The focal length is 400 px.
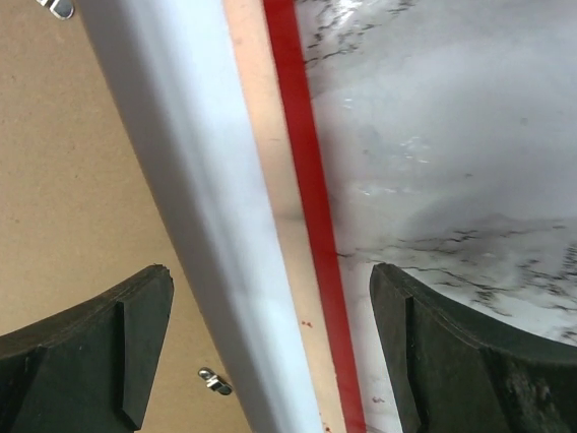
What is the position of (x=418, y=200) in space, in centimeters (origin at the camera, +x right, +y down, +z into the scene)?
(4.9, -0.6, 15.0)

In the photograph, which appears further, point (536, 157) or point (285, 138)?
point (285, 138)

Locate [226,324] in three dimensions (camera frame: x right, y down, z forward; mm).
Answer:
(-41, 70, 258)

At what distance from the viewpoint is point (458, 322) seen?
8.7 cm

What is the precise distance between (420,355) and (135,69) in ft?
0.593

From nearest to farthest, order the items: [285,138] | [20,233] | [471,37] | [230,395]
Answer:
[471,37]
[285,138]
[20,233]
[230,395]

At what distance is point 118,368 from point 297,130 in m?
0.097

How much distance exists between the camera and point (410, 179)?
5.80 inches

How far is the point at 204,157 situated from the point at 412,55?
11.0cm

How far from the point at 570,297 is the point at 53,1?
0.221 meters

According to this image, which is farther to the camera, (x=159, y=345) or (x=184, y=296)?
(x=184, y=296)

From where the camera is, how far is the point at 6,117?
161 mm

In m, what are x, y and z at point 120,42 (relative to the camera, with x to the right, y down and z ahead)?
(-0.082, -0.085, 0.194)

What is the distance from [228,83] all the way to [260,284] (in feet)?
0.350

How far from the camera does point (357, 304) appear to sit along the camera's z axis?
0.190 metres

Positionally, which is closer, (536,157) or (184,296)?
(536,157)

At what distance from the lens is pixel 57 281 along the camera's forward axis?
18.5cm

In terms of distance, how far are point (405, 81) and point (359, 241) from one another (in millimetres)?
69

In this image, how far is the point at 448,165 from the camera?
0.138 m

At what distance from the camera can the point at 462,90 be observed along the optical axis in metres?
0.125

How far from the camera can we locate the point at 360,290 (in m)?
0.184

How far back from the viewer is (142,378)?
117mm

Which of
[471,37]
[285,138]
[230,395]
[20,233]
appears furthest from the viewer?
[230,395]
